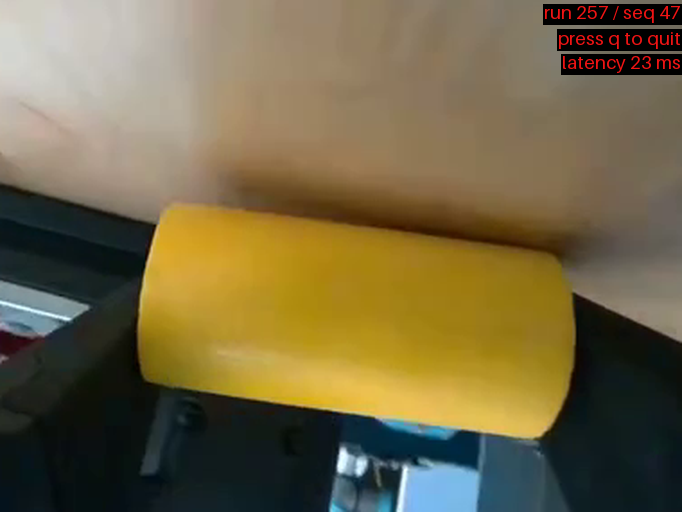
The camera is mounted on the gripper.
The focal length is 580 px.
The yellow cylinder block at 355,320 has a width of 1.0 in.
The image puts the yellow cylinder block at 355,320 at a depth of 3.0 in.
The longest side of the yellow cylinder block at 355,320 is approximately 2.3 in.
